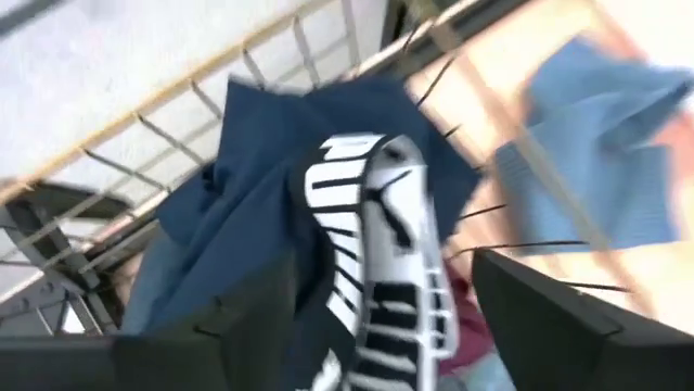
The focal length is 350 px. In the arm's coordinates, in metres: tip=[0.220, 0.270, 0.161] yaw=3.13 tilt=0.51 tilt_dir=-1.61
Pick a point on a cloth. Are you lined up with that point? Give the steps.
Cloth: pixel (605, 99)
Where the gripper would land: (378, 260)
Gap right in the image ≈ 0.152 m
Gap up in the image ≈ 0.099 m
Image right, in the arm's axes = (cos(yaw), sin(yaw)) = (cos(3.13), sin(3.13)) = (-1.000, 0.012)
Image up, in the arm's axes = (-sin(yaw), cos(yaw)) = (-0.012, -1.000)
Move = gap right × image right + gap up × image up = 0.152 × (-1.000, 0.012) + 0.099 × (-0.012, -1.000) = (-0.153, -0.097) m
New position = tip + move = (0.220, 0.270) + (-0.153, -0.097) = (0.067, 0.173) m
Length of the move = √((-0.153)² + (-0.097)²) = 0.181 m
Lined up (within 0.02 m)? 0.181 ≥ 0.02, so no
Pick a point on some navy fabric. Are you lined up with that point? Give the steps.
Navy fabric: pixel (240, 232)
Where the gripper would land: (378, 260)
Gap right in the image ≈ -0.053 m
Gap up in the image ≈ 0.010 m
Image right, in the arm's axes = (cos(yaw), sin(yaw)) = (cos(3.13), sin(3.13)) = (-1.000, 0.012)
Image up, in the arm's axes = (-sin(yaw), cos(yaw)) = (-0.012, -1.000)
Move = gap right × image right + gap up × image up = -0.053 × (-1.000, 0.012) + 0.010 × (-0.012, -1.000) = (0.053, -0.011) m
New position = tip + move = (0.220, 0.270) + (0.053, -0.011) = (0.273, 0.259) m
Length of the move = √(0.053² + (-0.011)²) = 0.054 m
Lined up (within 0.02 m)? 0.054 ≥ 0.02, so no
